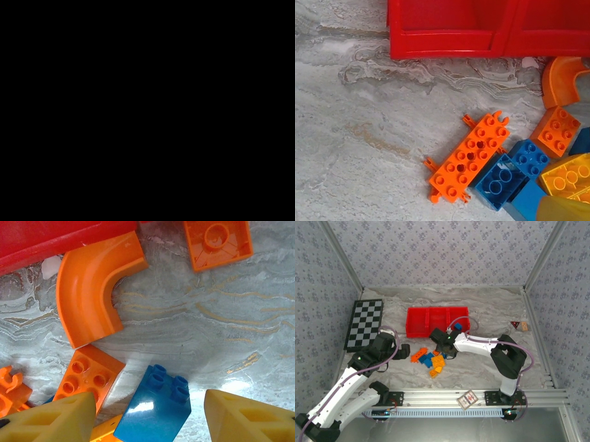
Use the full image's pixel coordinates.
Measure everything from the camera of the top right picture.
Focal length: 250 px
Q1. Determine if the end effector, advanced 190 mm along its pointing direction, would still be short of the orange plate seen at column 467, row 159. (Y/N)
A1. N

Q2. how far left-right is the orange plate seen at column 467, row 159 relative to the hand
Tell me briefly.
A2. Maybe 58 mm right.

